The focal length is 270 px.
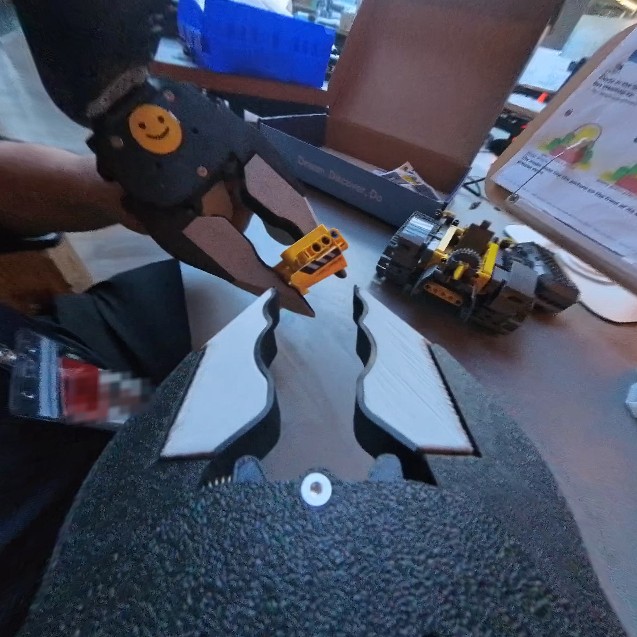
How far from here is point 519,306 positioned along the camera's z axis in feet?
0.82

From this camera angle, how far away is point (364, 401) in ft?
0.24

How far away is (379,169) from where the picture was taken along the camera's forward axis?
0.57 metres

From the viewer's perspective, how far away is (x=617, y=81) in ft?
1.05

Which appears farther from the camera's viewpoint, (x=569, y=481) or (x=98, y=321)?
(x=98, y=321)

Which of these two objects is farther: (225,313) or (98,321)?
(98,321)

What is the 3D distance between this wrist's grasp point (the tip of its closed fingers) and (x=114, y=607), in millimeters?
130

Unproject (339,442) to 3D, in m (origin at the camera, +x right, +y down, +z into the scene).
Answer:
(0.015, 0.087, 0.188)

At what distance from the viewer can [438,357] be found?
0.09 meters

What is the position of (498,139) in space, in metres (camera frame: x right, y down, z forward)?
(1.107, -1.099, 1.640)

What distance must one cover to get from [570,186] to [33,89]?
4.15 m

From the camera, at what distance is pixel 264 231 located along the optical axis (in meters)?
0.34

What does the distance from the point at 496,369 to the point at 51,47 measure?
13.60 inches

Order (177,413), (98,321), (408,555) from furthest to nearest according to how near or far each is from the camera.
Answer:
(98,321), (177,413), (408,555)

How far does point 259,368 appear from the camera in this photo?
8.5 cm

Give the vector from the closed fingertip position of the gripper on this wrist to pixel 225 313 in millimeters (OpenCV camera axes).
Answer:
(-86, 10, 93)

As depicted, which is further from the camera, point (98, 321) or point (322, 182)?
point (322, 182)

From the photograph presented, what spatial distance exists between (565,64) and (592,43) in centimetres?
52.0

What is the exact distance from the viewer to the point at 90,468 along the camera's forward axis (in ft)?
0.61

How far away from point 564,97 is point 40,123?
125.99 inches

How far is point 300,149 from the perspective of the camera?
411 millimetres

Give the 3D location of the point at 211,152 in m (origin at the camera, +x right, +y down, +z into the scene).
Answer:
(-0.064, -0.099, 0.160)

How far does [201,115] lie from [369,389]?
0.18 meters

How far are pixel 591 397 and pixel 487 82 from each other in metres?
0.54

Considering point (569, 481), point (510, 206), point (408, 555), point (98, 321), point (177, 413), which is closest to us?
point (408, 555)

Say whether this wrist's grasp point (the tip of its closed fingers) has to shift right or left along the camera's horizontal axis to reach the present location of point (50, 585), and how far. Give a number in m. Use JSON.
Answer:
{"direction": "left", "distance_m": 0.044}

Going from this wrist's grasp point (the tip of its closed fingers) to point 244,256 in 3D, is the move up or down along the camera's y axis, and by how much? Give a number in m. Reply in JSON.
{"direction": "up", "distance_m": 0.026}
